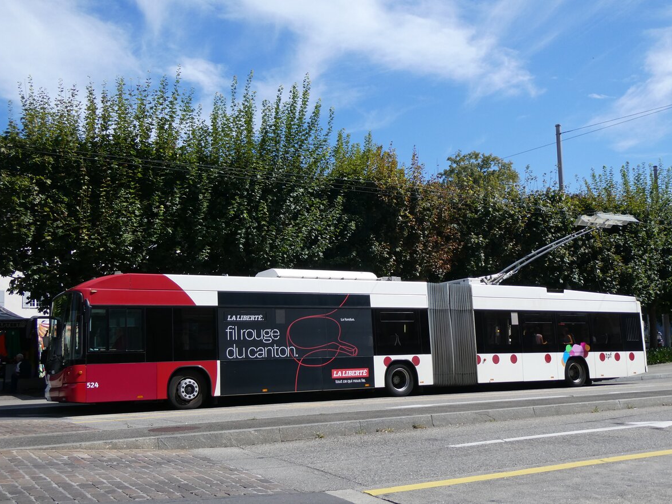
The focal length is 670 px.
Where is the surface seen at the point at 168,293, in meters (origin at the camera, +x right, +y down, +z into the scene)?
(-3.94, 0.99, 15.81)

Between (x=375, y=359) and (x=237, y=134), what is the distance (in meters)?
10.6

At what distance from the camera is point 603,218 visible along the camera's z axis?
25.6 meters

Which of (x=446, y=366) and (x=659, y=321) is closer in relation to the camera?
(x=446, y=366)

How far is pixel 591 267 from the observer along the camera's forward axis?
3218cm

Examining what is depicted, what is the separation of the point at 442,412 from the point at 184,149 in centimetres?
1475

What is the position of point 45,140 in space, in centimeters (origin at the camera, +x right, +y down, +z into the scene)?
(-925, -355, 2132)

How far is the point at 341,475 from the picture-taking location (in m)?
7.68

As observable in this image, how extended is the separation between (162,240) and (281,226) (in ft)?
14.1

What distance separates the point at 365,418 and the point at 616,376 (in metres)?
15.2

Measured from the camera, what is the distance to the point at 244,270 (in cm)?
2387

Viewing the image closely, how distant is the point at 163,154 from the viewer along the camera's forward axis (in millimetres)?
22519

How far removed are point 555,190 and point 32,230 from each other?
76.9 ft

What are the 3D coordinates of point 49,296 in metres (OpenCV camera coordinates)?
(-9.69, 1.52, 22.70)

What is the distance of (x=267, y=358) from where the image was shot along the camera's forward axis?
16.7 m

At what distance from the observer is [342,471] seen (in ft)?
26.1

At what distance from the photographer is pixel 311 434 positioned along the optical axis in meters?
10.3

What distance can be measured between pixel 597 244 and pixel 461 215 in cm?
785

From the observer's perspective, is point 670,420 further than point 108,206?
No

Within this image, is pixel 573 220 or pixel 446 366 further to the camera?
pixel 573 220

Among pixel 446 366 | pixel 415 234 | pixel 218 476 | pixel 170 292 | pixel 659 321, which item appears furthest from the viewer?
pixel 659 321

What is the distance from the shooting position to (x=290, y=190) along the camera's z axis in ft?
79.8

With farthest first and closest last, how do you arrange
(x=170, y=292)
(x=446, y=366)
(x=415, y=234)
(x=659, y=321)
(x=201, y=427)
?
(x=659, y=321) > (x=415, y=234) > (x=446, y=366) > (x=170, y=292) > (x=201, y=427)
